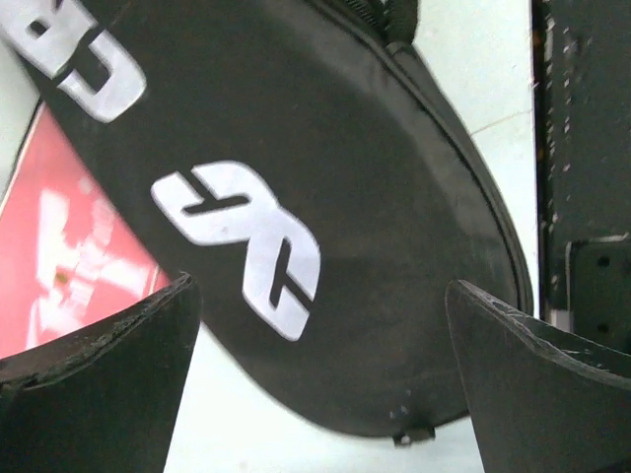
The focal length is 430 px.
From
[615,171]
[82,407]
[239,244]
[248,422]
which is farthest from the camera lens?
[248,422]

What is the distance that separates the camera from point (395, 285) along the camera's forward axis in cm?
27.3

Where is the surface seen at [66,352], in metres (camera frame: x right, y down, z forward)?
(-0.049, 0.023, 0.084)

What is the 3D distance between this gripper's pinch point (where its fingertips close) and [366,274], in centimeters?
13.2

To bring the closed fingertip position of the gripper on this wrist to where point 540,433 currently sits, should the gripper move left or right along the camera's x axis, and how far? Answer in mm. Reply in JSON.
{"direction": "right", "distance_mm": 43}

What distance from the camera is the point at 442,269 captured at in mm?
259

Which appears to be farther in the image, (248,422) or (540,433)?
(248,422)

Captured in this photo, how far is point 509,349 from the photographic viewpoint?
9.6cm

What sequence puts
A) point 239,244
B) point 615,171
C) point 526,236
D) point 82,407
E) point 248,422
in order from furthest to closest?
point 248,422
point 239,244
point 526,236
point 615,171
point 82,407

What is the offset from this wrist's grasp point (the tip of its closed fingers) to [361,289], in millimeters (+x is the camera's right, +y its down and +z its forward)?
(29, 17, 132)

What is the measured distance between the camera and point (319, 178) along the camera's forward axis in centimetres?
26.8

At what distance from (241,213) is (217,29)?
0.115 m

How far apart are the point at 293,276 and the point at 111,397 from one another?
208 millimetres

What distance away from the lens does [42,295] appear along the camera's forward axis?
0.362m

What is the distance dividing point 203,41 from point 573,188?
23.3 cm

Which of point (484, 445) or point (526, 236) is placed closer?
point (484, 445)

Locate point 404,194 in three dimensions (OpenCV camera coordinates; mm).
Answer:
(54, -25, 254)

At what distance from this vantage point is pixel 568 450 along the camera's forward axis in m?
0.073

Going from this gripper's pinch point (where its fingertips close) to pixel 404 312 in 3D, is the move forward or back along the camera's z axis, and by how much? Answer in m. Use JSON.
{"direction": "forward", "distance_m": 0.126}

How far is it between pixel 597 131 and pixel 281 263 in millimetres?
204

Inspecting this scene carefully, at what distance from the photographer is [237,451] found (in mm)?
368

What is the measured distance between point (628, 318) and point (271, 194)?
226 mm

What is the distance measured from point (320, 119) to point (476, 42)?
9.7 cm

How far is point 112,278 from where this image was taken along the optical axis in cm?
36.0

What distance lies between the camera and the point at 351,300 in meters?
0.286

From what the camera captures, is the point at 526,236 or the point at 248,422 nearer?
the point at 526,236

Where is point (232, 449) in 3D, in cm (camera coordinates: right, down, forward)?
(-7.3, 18.7, 37.0)
